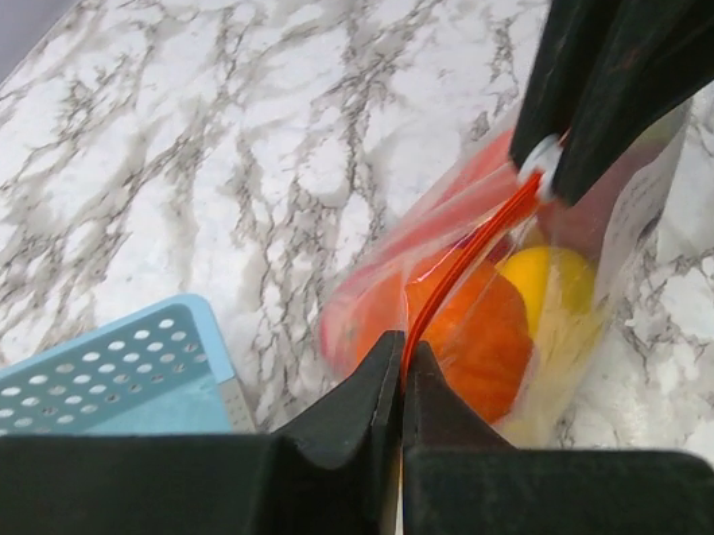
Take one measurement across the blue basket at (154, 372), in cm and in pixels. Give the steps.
True size ~ 12.5 cm
Edges: (7, 368), (230, 362)
Size in pixels = sqrt((230 - 7)**2 + (368 - 362)**2) = 223 px
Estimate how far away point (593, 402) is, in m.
0.344
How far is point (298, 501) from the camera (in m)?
0.044
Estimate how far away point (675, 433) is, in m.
0.331
